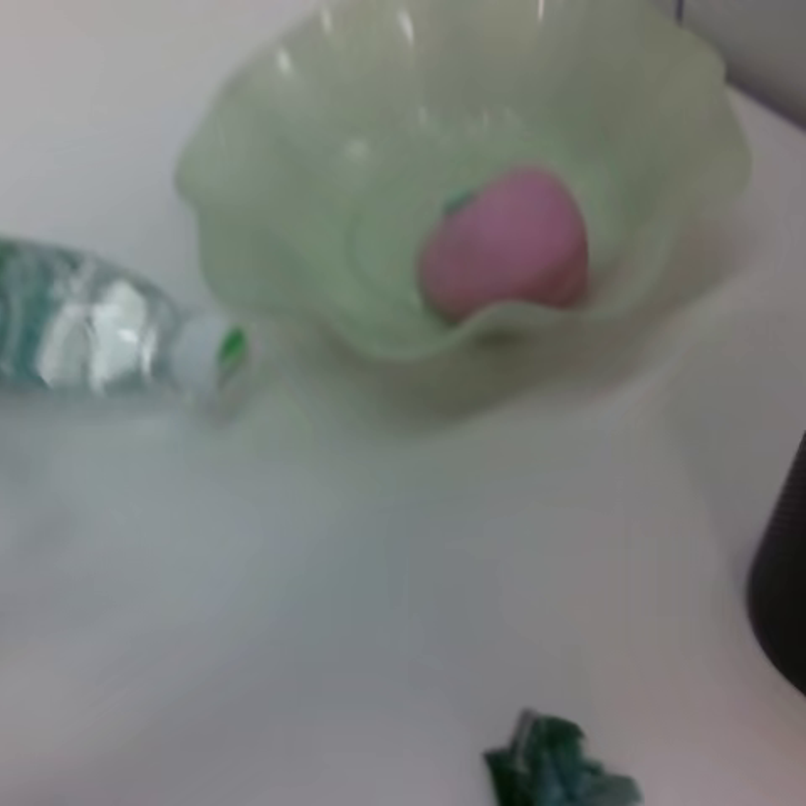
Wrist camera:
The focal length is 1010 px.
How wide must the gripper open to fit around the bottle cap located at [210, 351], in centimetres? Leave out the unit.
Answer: 2.8
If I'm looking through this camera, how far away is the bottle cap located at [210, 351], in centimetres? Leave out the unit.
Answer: 37.8
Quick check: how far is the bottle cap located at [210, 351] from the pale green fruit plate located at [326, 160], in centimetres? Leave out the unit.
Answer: 14.0
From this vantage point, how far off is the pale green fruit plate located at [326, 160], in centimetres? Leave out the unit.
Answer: 47.0
